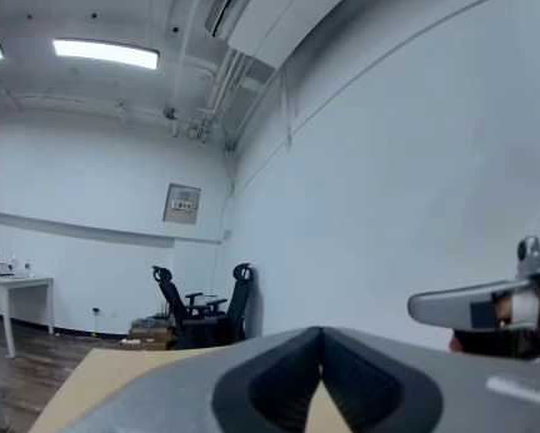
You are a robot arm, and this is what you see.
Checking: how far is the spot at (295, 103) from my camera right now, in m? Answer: approx. 1.515 m
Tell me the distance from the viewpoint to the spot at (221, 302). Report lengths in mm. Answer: approx. 1919 mm
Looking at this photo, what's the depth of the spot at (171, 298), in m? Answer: approx. 1.694 m
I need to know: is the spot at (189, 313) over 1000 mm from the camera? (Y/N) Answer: Y
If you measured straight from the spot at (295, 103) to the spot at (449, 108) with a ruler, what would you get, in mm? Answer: approx. 1314 mm
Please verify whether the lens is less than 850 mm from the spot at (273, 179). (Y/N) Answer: N
